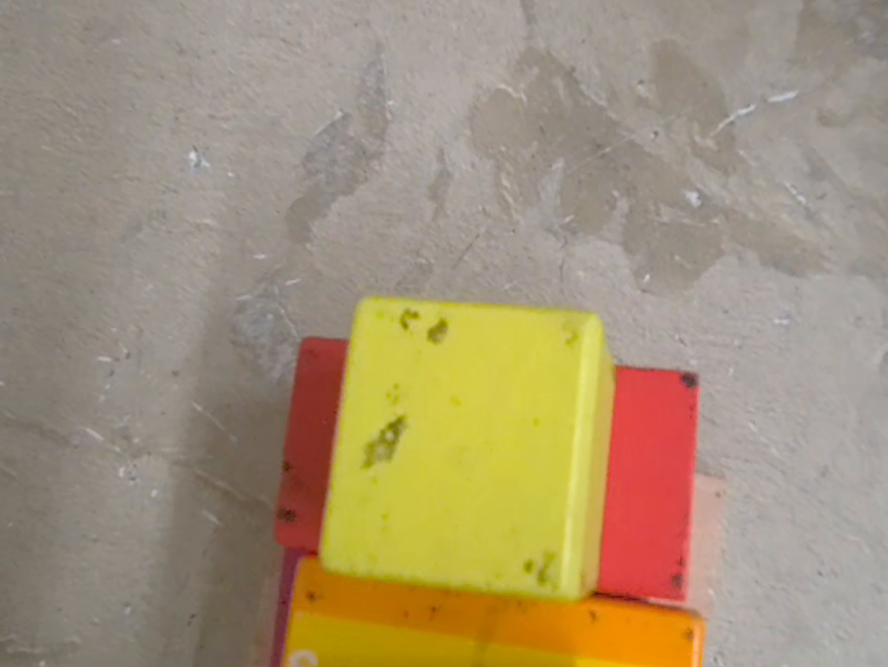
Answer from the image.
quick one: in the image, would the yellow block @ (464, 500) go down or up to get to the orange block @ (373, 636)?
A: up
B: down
B
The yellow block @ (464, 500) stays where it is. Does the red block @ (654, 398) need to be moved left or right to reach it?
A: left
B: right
A
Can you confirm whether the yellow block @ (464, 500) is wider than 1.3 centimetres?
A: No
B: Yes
B
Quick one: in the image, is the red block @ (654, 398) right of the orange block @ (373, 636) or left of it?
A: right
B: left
A
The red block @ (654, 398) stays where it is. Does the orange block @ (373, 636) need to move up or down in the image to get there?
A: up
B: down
A
